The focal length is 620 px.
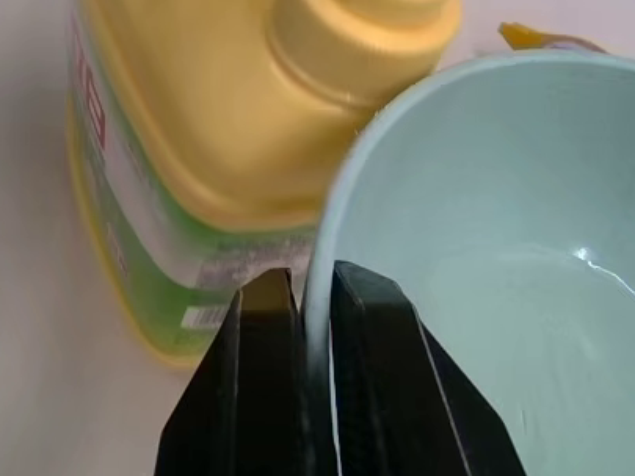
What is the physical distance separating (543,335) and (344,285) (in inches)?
3.18

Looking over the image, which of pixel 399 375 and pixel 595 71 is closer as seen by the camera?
pixel 399 375

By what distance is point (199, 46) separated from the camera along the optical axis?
110mm

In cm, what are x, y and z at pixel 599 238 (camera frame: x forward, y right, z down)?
(15.0, 6.7, 0.0)

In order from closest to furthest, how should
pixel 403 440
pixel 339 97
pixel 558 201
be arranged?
1. pixel 403 440
2. pixel 339 97
3. pixel 558 201

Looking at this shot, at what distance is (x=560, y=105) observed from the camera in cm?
12.8

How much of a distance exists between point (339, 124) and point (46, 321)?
0.143 meters

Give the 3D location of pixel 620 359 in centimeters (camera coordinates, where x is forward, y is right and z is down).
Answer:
(14.6, 7.0, 2.8)

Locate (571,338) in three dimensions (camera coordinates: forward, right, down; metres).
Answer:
(0.145, 0.058, 0.023)

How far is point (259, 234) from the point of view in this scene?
126 millimetres

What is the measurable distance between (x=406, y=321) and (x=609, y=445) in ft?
0.293

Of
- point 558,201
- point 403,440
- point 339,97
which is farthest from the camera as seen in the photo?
point 558,201

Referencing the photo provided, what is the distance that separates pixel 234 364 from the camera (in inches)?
2.70

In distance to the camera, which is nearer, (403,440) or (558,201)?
(403,440)

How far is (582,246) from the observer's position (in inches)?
5.92

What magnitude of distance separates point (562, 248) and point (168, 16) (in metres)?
0.103

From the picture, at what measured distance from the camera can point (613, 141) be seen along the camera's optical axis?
0.136 m

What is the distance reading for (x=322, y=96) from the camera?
0.341ft

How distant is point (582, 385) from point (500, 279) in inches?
1.16

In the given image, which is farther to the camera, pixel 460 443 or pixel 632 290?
pixel 632 290

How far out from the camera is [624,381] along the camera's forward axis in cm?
14.4

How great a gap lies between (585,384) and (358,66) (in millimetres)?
92

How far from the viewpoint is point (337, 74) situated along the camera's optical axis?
0.328ft
